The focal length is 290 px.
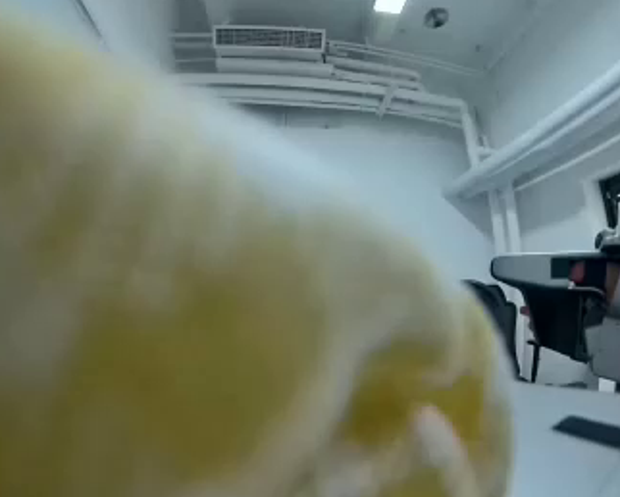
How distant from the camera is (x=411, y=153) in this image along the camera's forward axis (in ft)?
9.528

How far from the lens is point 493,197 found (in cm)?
255.5

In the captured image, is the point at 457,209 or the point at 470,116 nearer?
the point at 470,116

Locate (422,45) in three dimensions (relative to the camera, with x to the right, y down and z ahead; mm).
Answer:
(1211, -2003, 2454)

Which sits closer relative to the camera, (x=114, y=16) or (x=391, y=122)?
(x=114, y=16)

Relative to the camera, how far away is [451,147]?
299.9 cm

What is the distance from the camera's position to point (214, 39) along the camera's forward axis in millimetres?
1833

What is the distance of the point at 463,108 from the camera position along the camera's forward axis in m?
2.470

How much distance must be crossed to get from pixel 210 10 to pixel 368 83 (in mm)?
1603

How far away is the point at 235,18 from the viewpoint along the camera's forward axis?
2156 millimetres

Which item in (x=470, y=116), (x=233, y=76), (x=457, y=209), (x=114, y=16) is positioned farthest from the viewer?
(x=457, y=209)

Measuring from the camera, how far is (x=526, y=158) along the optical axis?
1.918 meters

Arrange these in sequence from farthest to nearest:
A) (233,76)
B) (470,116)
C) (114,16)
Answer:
(470,116) → (233,76) → (114,16)

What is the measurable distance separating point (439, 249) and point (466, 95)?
1.680m

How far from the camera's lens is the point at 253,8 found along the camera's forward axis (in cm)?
206.1

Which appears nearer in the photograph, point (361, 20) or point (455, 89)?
point (361, 20)

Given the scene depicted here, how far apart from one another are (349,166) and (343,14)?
1.466 m

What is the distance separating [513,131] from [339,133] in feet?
5.383

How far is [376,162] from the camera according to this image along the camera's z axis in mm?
2818

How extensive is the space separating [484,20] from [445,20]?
814 millimetres

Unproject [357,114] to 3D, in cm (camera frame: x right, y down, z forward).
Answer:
(53.7, -142.3, 291.1)

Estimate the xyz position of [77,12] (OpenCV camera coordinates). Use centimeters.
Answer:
(-114.8, -116.3, 87.6)

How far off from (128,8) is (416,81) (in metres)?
2.516
